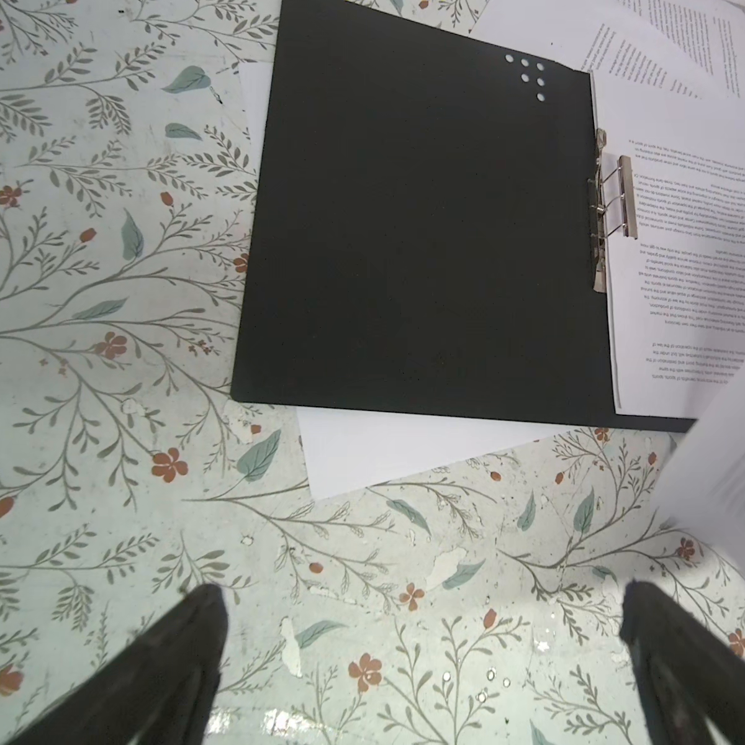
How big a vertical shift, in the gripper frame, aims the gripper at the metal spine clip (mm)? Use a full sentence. In the gripper frame, the vertical correction needed to align with the metal spine clip is 55 mm up.
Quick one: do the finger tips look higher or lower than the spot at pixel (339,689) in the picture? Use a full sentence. The finger tips are higher in the picture.
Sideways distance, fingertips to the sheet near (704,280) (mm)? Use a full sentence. The arm's lateral step to align the jaws with the sheet near (704,280) is 248 mm right.
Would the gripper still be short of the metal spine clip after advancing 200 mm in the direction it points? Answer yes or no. Yes.
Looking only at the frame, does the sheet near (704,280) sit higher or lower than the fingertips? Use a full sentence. The sheet near (704,280) is higher in the frame.
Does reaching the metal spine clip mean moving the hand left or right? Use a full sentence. The lateral correction needed for the metal spine clip is to the right.
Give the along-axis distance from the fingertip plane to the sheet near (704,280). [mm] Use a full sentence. The forward offset of the sheet near (704,280) from the gripper's fingertips along the gripper's axis is 299 mm.
